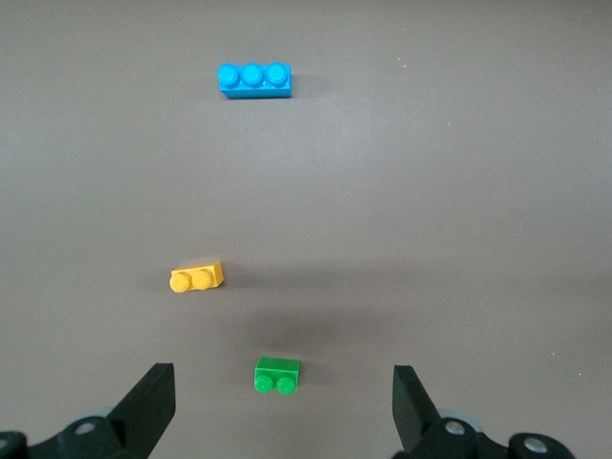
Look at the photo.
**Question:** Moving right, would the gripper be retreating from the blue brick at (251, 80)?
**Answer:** yes

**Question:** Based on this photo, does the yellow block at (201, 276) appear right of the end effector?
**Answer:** no

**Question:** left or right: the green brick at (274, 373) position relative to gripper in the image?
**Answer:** left

